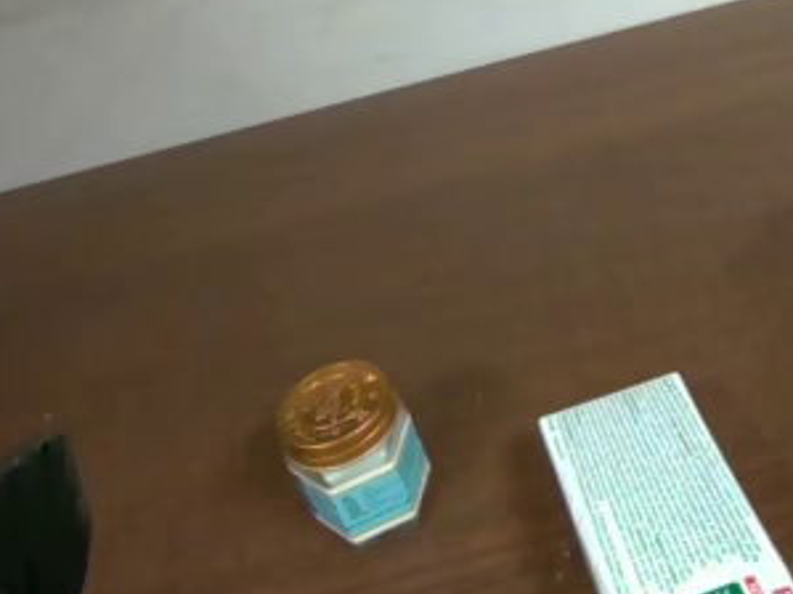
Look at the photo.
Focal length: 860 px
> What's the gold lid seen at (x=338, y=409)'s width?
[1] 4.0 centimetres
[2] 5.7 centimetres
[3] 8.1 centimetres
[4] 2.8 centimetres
[1] 4.0 centimetres
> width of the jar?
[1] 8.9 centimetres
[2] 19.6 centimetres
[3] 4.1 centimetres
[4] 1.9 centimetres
[3] 4.1 centimetres
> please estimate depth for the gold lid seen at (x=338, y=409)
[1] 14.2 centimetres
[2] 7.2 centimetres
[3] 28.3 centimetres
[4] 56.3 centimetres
[3] 28.3 centimetres
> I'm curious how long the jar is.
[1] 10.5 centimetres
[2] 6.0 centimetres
[2] 6.0 centimetres
